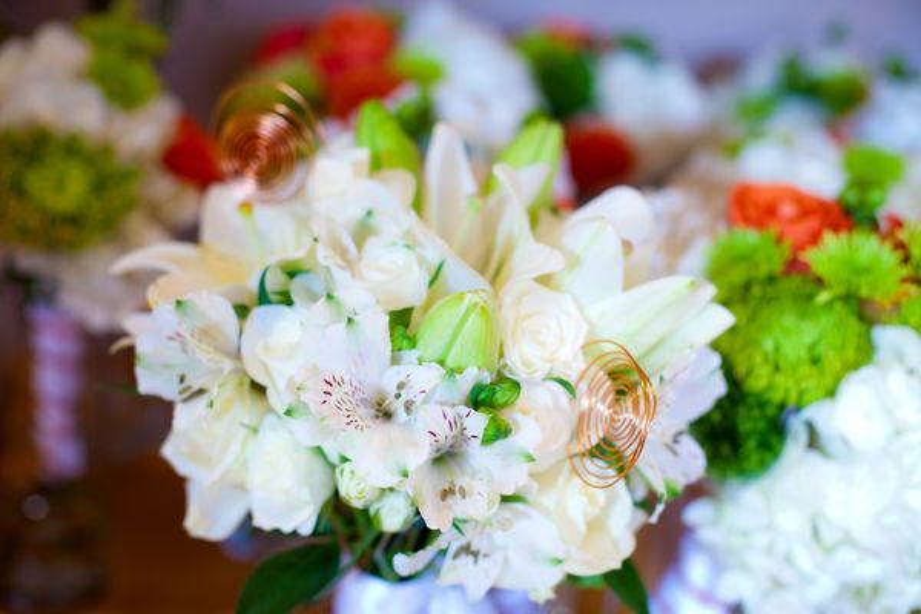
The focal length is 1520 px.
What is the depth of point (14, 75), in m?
0.932
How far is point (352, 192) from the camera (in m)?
0.665
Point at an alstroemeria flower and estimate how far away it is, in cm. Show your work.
Position in the image: (496, 554)
Opposite edges: (393, 562), (564, 548)
Span in pixels = sqrt((564 - 393)^2 + (562 - 548)^2) = 172 px
True span ≈ 7.3 cm
Depth = focal length * true span / span in pixels = 1520 * 7.3 / 172 = 64.5 cm
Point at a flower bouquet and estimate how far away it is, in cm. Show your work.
Position in the image: (427, 370)
Opposite edges: (132, 338), (708, 402)
Span in pixels = sqrt((708 - 132)^2 + (402 - 338)^2) = 580 px
True span ≈ 24.9 cm
Depth = focal length * true span / span in pixels = 1520 * 24.9 / 580 = 65.3 cm
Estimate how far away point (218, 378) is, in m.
0.663
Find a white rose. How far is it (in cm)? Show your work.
Position in the image: (286, 481)
Opposite edges: (270, 415), (301, 534)
Span in pixels = sqrt((301 - 270)^2 + (534 - 415)^2) = 123 px
True span ≈ 5.3 cm
Depth = focal length * true span / span in pixels = 1520 * 5.3 / 123 = 65.5 cm
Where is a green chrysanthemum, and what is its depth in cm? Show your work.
Position in the image: (794, 343)
Opposite edges: (716, 343), (869, 343)
Span in pixels = 869 - 716 = 153 px
True span ≈ 7.0 cm
Depth = focal length * true span / span in pixels = 1520 * 7.0 / 153 = 69.5 cm
